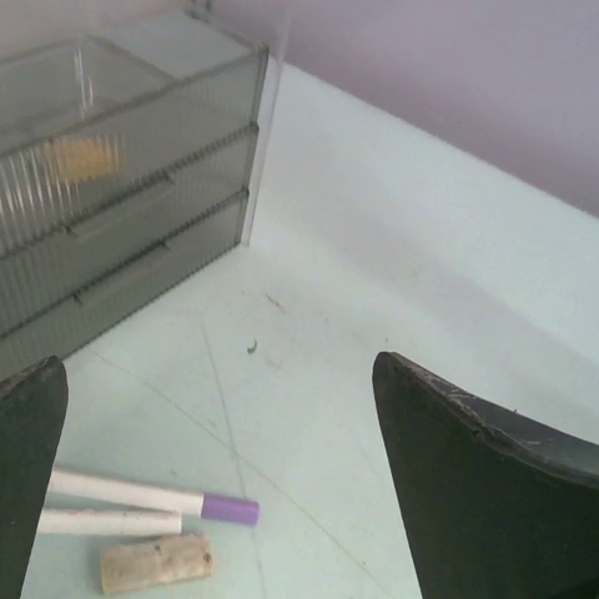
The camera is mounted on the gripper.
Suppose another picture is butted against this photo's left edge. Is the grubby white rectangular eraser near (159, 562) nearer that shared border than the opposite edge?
Yes
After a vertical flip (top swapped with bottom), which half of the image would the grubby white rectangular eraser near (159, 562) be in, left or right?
Left
